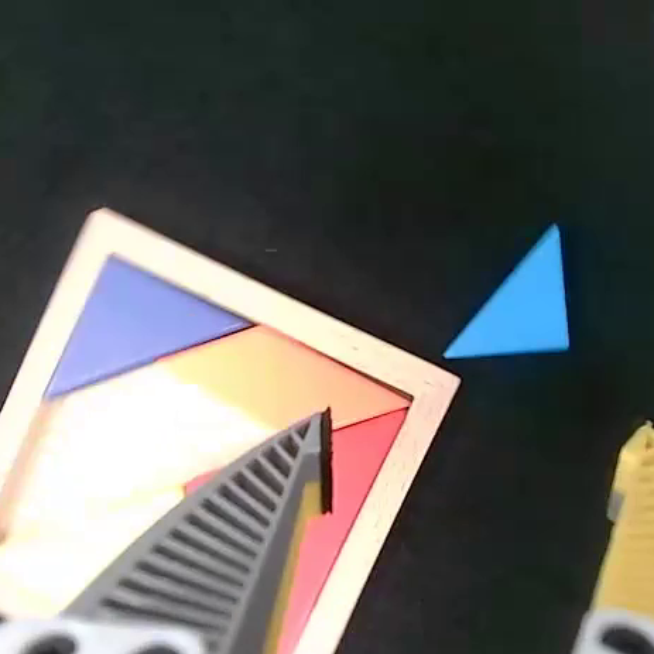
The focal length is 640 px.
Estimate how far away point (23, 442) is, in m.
0.200
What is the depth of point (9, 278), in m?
0.205
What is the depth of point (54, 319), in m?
0.196
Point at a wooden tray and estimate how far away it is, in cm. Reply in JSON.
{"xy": [280, 312], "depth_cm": 18.7}
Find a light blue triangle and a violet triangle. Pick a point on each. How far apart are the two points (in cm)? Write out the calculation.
Light blue triangle: pixel (520, 304), depth ≈ 18.4 cm
Violet triangle: pixel (125, 327), depth ≈ 19.5 cm
Gap in the image plane ≈ 11.7 cm
Depth gap = 19.5 - 18.4 = 1.1 cm
Total distance = √(gap in the image plane² + depth gap²) = √(11.7² + 1.1²) = 11.8 cm
